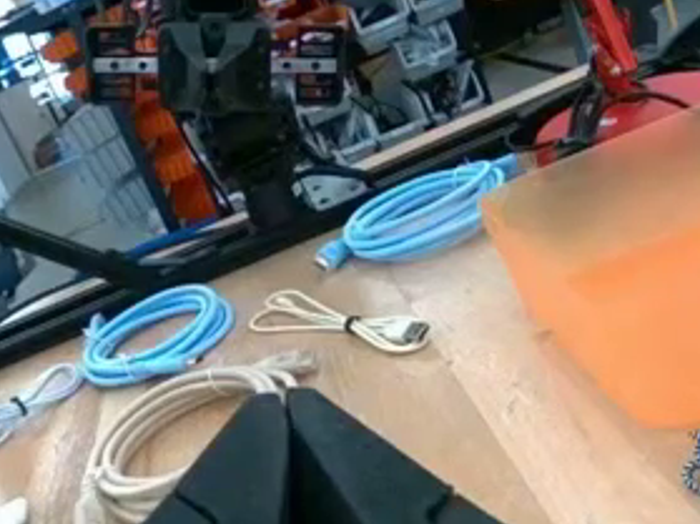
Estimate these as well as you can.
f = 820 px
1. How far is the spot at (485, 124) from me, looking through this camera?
2.7 ft
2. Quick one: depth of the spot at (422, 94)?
8.1 ft
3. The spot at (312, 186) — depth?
2.6 ft
